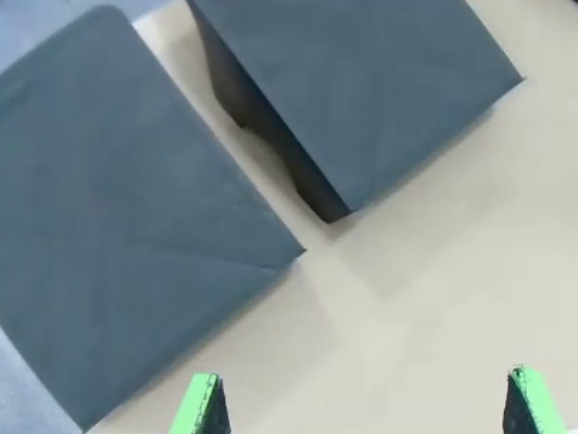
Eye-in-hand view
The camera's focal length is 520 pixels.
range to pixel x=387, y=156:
39.7 centimeters
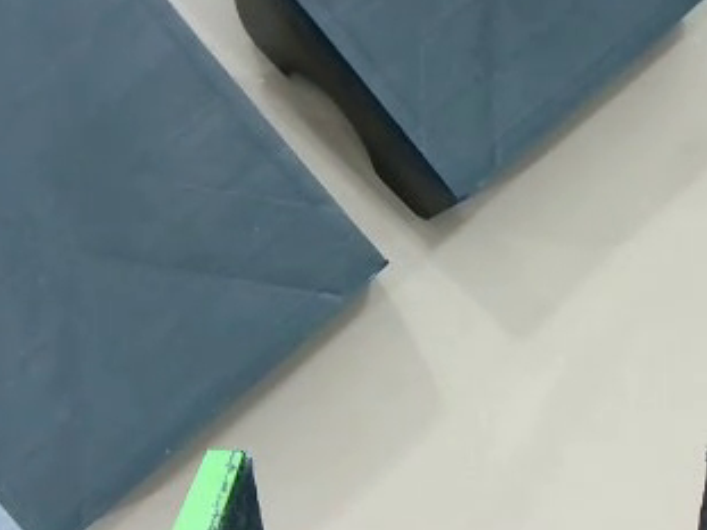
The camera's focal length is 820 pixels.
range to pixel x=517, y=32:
40.1 centimeters
